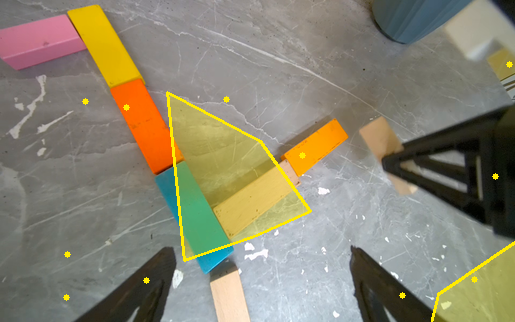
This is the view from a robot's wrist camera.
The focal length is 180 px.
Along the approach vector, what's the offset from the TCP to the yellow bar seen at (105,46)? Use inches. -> 5.7 in.
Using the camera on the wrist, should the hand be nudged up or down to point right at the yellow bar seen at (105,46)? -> Up.
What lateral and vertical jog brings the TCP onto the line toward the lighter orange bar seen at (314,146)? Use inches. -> 2.5 in right, 0.1 in up.
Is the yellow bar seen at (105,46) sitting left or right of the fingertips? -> Left.
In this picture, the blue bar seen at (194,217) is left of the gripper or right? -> Left.
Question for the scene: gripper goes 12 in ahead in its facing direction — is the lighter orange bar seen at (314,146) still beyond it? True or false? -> False.
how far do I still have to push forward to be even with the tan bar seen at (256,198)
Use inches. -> 3.1 in.
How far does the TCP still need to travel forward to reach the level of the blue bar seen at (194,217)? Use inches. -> 2.3 in.
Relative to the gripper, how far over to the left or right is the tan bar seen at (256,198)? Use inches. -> 0.1 in left.
